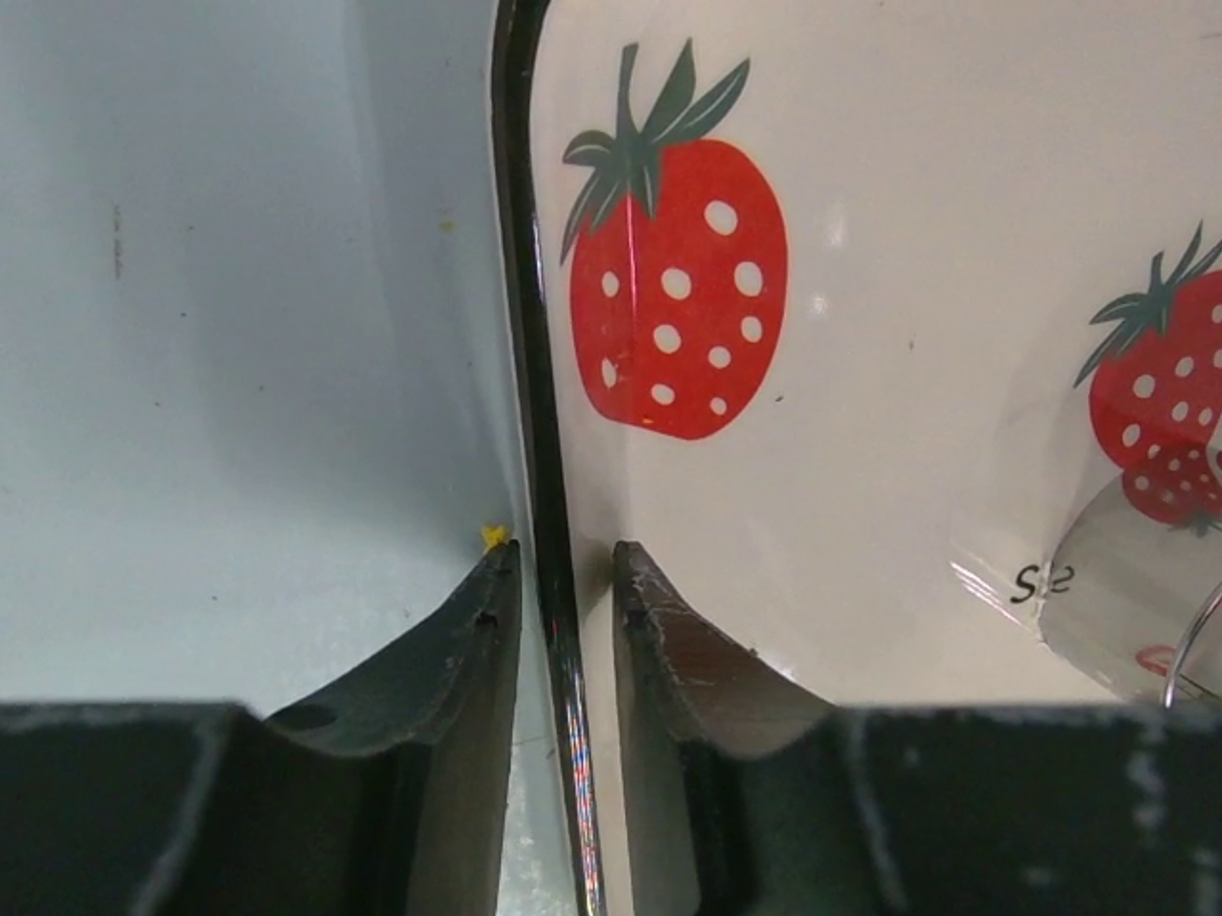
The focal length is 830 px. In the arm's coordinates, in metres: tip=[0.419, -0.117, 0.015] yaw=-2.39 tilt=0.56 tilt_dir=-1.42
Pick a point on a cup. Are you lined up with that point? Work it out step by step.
Cup: pixel (1209, 597)
Spot straight below the gripper: (556, 557)
Gap right in the picture ≈ 0.131 m
Gap up in the picture ≈ -0.017 m
Picture right, in the arm's axes = (cos(yaw), sin(yaw)) = (cos(-2.39), sin(-2.39)) = (-0.731, -0.683)
Picture up, in the arm's axes = (-sin(yaw), cos(yaw)) = (0.683, -0.731)
Move = gap right · picture right + gap up · picture up = 0.131 · (-0.731, -0.683) + (-0.017) · (0.683, -0.731) = (-0.107, -0.077) m
Goal = tip + move = (0.419, -0.117) + (-0.107, -0.077) = (0.312, -0.194) m
Distance to move = √((-0.107)² + (-0.077)²) = 0.132 m
Lined up (within 0.02 m)? 0.132 ≥ 0.02, so no
